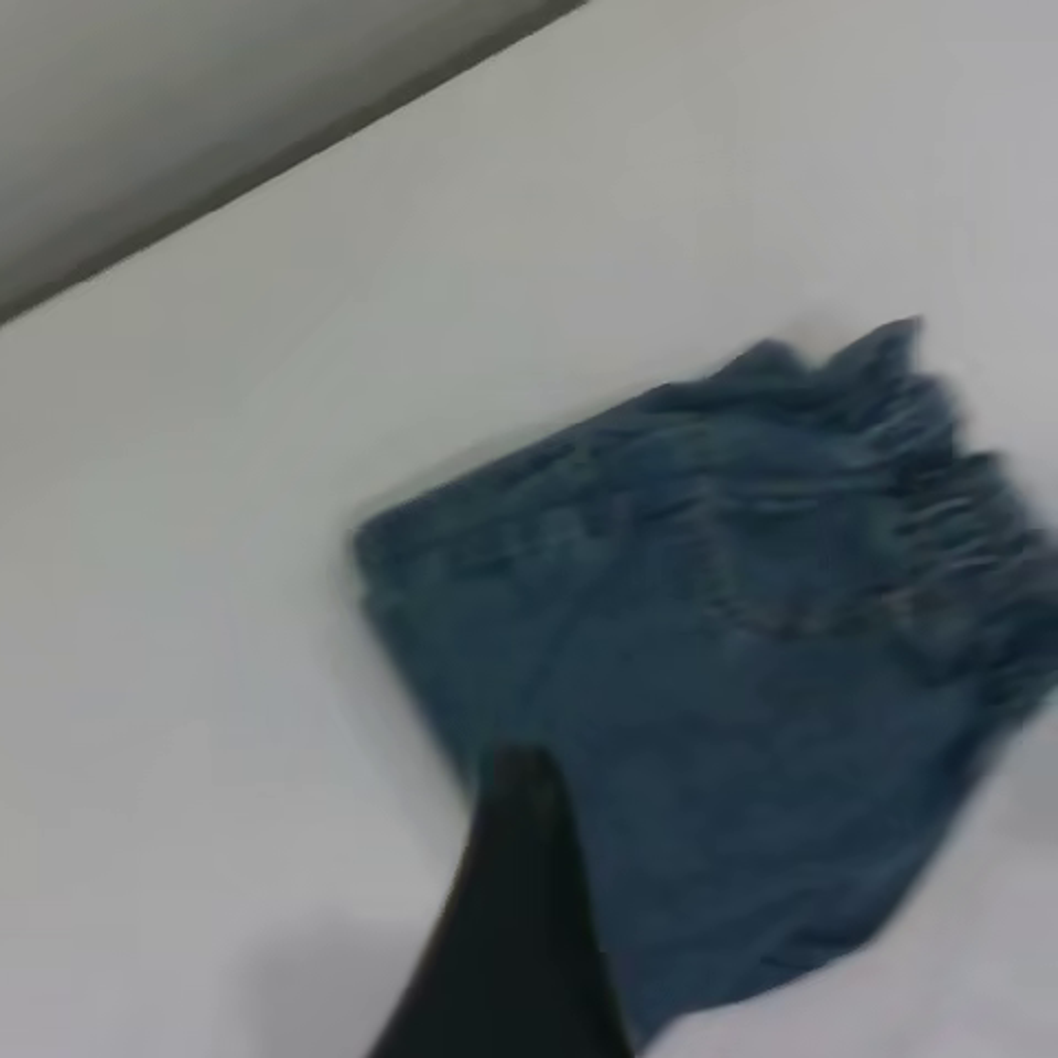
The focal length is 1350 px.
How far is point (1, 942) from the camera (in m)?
0.572
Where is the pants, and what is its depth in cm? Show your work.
Position in the image: (726, 664)
Opposite edges: (612, 408), (898, 899)
Size in pixels = sqrt((898 - 612)^2 + (899 - 408)^2) = 568 px
Physical size ≈ 23.3 cm
Depth = focal length * physical size / size in pixels = 1350 * 23.3 / 568 = 55.4 cm
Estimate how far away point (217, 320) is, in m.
0.655
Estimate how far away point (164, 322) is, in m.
0.655
